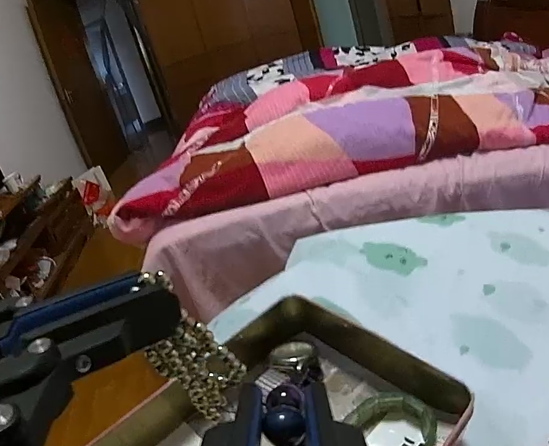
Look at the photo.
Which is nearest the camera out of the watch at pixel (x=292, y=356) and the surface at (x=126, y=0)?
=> watch at pixel (x=292, y=356)
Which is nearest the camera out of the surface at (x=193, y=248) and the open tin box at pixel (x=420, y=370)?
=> open tin box at pixel (x=420, y=370)
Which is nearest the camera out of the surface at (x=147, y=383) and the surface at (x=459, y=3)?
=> surface at (x=147, y=383)
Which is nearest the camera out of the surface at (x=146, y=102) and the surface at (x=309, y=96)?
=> surface at (x=309, y=96)
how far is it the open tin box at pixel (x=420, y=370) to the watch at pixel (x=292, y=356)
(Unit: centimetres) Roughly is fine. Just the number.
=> 9
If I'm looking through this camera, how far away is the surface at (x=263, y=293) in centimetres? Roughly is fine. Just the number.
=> 35
